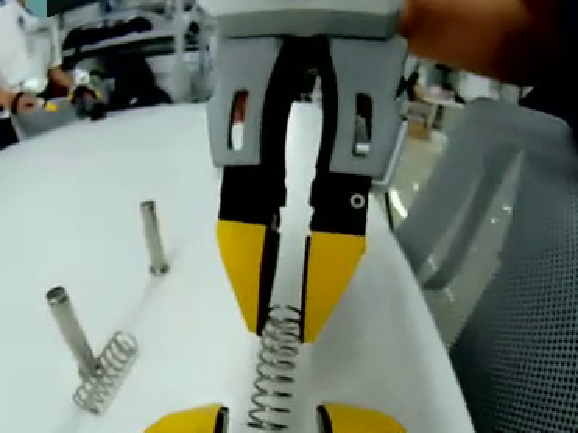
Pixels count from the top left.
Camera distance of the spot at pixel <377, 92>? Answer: About 120 millimetres.
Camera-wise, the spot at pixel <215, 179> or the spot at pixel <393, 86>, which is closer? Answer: The spot at pixel <393, 86>.
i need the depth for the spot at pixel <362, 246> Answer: About 119 millimetres.
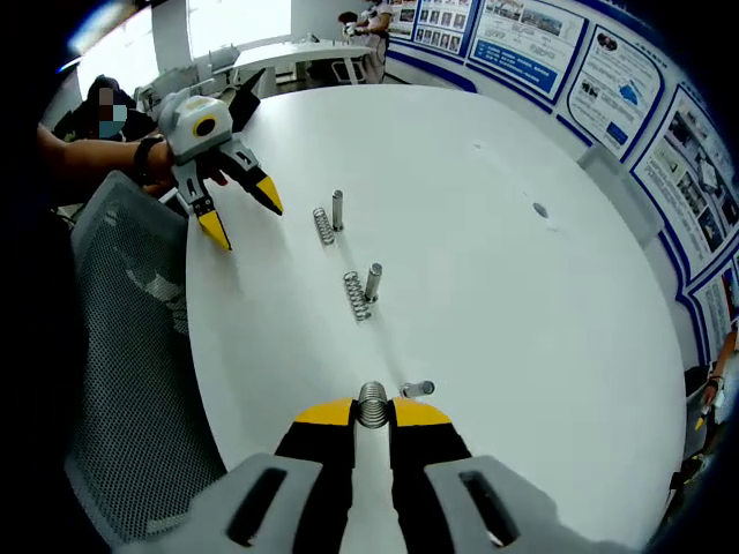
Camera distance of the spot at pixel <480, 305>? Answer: About 270 millimetres.
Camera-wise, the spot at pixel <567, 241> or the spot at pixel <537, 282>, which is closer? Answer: The spot at pixel <537, 282>.
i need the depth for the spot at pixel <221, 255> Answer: About 265 millimetres.
